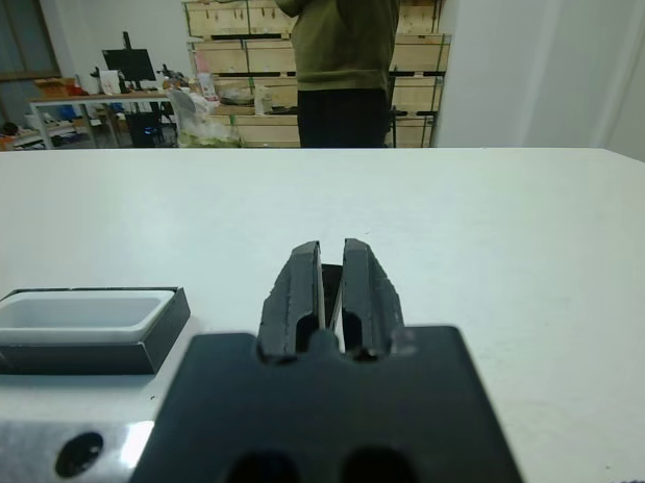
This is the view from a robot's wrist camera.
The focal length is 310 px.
Q: Tell me how far into the scene point column 600, row 15 sits, measured from the camera.
A: 2.9 ft B: 13.8 ft C: 30.3 ft D: 6.3 ft
A: D
Q: When you look at this photo, can you tell me which of the two, point column 547, row 126 or point column 315, row 192, is positioned farther away from the camera that took it?
A: point column 315, row 192 B: point column 547, row 126
A: B
Q: I need to know which of point column 538, row 75 and point column 51, row 406 is farther from the camera.
A: point column 538, row 75 B: point column 51, row 406
A: A
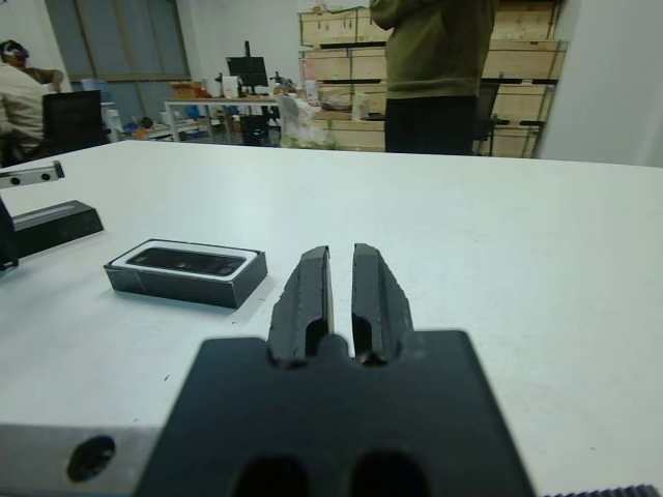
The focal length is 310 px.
Q: Tell me how far into the scene point column 191, row 64 sits, measured from the camera.
A: 14.0 ft B: 8.9 ft C: 5.7 ft
A: A
Q: When you look at this photo, can you tell me which of the two, point column 607, row 97 or the box located at column 188, row 273, is positioned farther away from the camera that took it?
A: the box located at column 188, row 273 B: point column 607, row 97
A: B
Q: I need to know which of point column 65, row 110 and point column 31, row 186 is farther from the camera.
A: point column 31, row 186 B: point column 65, row 110
A: B
